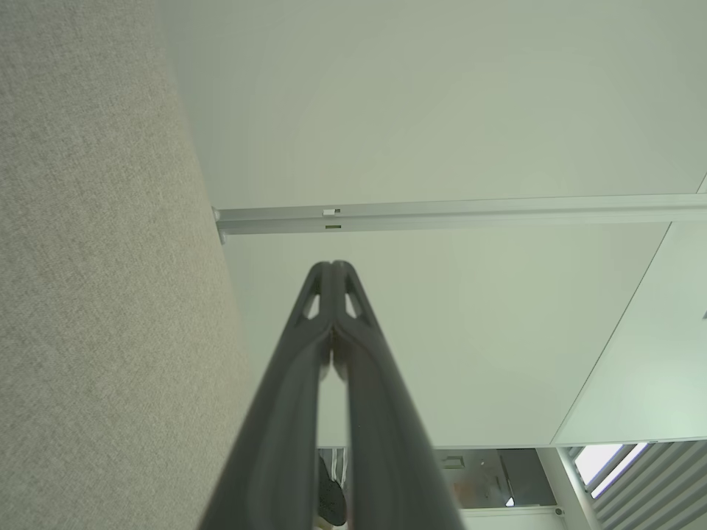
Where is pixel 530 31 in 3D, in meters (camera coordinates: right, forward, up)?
(0.261, 0.528, 0.345)

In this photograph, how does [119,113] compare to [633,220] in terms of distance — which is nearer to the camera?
[119,113]

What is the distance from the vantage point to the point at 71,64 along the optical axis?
16.6cm

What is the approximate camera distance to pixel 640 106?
0.61 meters

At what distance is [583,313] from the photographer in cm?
90.9

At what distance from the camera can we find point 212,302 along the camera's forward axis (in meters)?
0.35

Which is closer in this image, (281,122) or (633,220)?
(281,122)

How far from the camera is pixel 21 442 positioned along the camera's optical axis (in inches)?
5.33

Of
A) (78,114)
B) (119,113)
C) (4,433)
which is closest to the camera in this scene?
(4,433)

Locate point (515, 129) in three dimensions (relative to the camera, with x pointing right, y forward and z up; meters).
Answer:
(0.275, 0.624, 0.231)

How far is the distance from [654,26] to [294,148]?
57.6cm

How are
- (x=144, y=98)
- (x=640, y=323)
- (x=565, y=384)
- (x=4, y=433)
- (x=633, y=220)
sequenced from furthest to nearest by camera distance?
(x=565, y=384)
(x=640, y=323)
(x=633, y=220)
(x=144, y=98)
(x=4, y=433)

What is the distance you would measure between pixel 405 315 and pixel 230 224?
0.47 m

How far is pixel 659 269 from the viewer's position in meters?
0.84

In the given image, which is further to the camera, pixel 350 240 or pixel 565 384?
pixel 565 384

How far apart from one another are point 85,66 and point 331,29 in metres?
0.43

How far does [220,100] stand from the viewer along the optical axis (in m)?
0.57

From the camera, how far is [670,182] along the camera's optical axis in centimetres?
70.0

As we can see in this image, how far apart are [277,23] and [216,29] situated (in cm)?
9.3

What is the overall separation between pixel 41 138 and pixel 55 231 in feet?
0.14

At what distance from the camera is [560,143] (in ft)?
2.11

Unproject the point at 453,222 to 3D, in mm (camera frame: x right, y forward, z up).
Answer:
(197, 724, 84)

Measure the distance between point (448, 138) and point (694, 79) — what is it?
0.40m
